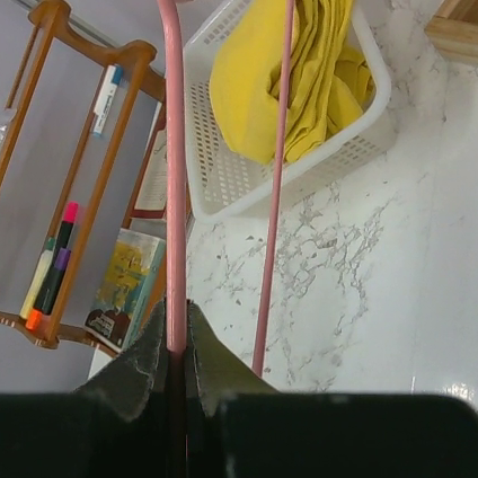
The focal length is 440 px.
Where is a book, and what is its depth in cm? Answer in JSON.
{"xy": [124, 292], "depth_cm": 75.1}
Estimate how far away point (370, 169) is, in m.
0.506
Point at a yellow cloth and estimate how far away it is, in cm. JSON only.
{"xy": [329, 78], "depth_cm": 43.3}
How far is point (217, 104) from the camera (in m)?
0.621
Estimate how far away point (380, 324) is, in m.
0.447
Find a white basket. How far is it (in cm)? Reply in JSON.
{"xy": [229, 185], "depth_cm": 61.3}
